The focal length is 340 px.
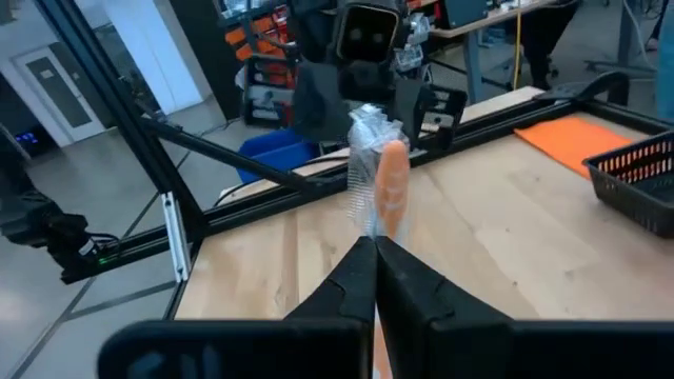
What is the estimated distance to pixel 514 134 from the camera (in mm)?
600

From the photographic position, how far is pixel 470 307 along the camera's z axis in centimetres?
6.1

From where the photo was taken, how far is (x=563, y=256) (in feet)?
1.175

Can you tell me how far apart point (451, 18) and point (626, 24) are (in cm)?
140.3

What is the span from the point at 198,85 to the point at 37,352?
374.3 cm

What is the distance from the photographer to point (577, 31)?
3.396m

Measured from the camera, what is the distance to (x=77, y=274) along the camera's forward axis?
2.059ft

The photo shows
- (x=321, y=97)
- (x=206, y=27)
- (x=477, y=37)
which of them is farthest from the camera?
(x=206, y=27)

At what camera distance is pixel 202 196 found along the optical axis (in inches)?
111.78

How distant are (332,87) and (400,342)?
20.6 centimetres

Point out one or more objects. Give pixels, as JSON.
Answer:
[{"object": "clear wrapper", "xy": [390, 190]}]

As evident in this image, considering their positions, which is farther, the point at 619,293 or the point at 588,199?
the point at 588,199

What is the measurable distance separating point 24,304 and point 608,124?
3138mm

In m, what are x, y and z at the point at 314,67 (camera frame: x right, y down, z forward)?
(-0.018, -0.090, 0.251)

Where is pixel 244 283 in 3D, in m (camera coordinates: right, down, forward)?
(-0.133, 0.132, 0.482)

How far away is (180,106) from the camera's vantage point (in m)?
4.789

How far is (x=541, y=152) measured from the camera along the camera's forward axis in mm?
529

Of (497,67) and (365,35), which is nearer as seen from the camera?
(365,35)
